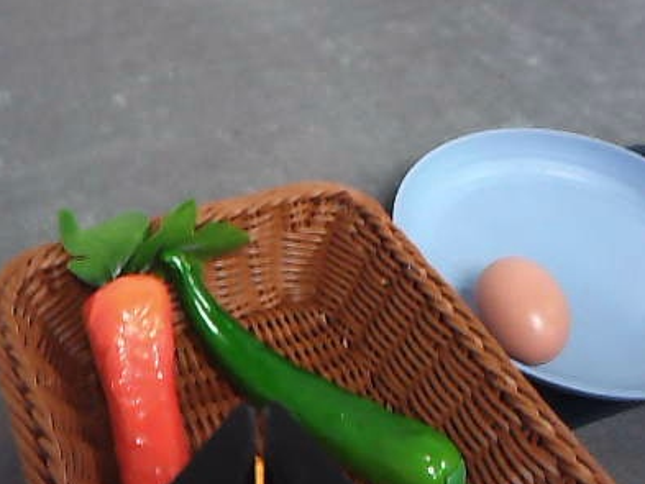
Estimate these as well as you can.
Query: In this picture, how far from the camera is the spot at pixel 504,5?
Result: 70.6 cm.
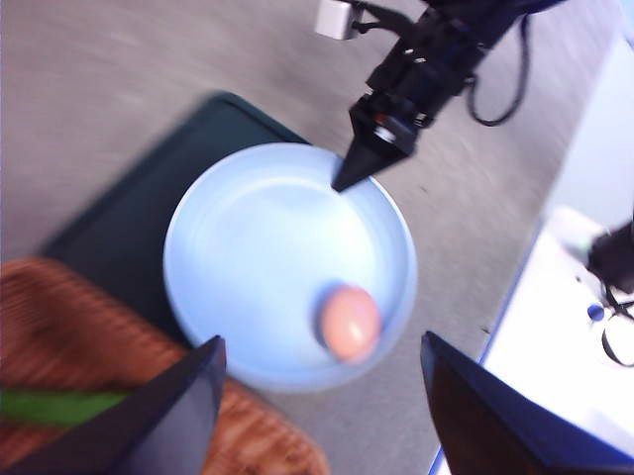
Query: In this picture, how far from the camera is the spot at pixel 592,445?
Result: 7.3 cm.
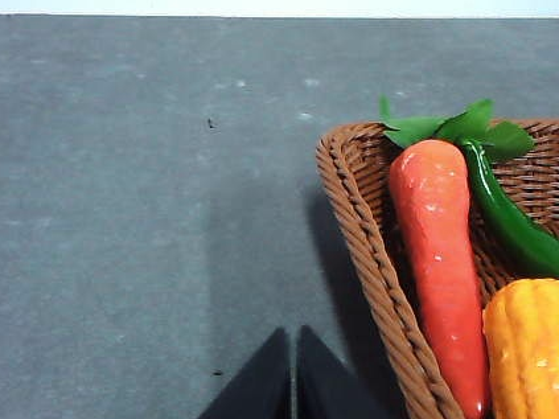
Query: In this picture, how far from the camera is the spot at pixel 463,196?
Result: 29.0 cm.
